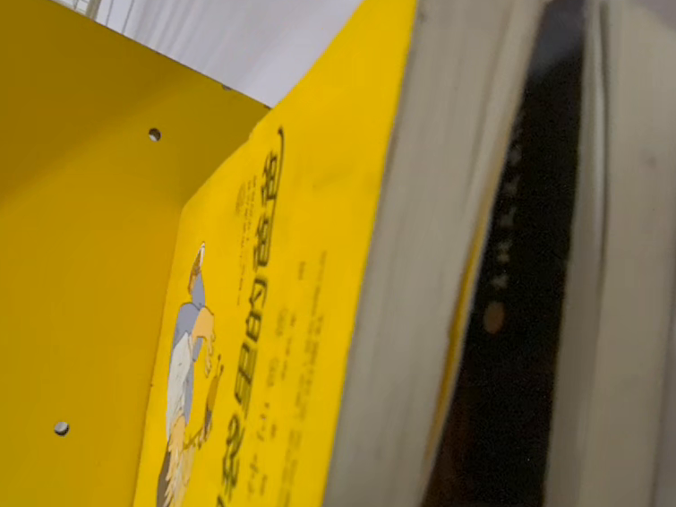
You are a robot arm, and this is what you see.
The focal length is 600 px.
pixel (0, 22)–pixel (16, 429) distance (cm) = 16
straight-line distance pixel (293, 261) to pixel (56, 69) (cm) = 21
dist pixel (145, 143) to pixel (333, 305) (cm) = 22
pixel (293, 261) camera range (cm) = 10
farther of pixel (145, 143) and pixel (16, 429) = pixel (145, 143)
